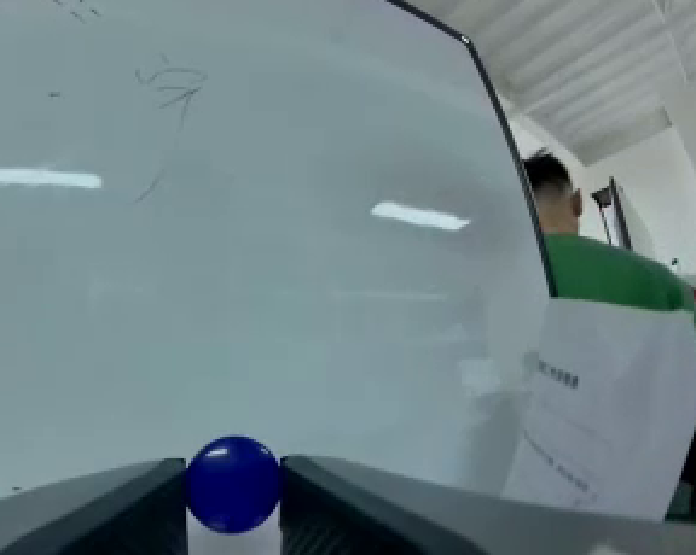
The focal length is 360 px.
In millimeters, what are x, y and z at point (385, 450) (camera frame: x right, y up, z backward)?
(31, -119, -252)

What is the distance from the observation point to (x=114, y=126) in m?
0.181

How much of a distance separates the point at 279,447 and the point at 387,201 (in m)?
0.206

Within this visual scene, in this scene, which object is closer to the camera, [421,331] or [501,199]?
[421,331]

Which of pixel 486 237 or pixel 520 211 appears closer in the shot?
pixel 486 237

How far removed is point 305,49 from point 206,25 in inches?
3.72

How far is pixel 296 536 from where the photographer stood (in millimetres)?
92

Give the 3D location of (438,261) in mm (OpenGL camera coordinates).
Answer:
(78, 13, -329)

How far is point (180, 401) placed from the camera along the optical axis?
6.82 inches

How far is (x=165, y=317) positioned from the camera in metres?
0.178

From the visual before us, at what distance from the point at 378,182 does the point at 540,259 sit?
26.9 cm

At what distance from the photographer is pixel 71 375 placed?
0.462ft

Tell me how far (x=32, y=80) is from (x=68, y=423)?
21.3 cm

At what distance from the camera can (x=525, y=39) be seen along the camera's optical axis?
1.782m

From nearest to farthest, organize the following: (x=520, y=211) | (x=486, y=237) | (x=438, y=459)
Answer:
(x=438, y=459)
(x=486, y=237)
(x=520, y=211)

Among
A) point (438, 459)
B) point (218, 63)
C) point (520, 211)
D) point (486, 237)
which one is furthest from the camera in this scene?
point (520, 211)

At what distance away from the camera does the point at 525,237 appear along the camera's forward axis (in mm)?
450

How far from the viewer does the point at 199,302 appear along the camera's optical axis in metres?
0.192

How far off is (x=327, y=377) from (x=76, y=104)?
0.783 feet

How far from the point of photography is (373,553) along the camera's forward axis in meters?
0.066

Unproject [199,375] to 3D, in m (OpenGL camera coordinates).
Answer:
(-0.078, -0.055, -0.183)

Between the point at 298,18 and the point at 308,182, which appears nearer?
the point at 308,182

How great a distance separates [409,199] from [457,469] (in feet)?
0.749
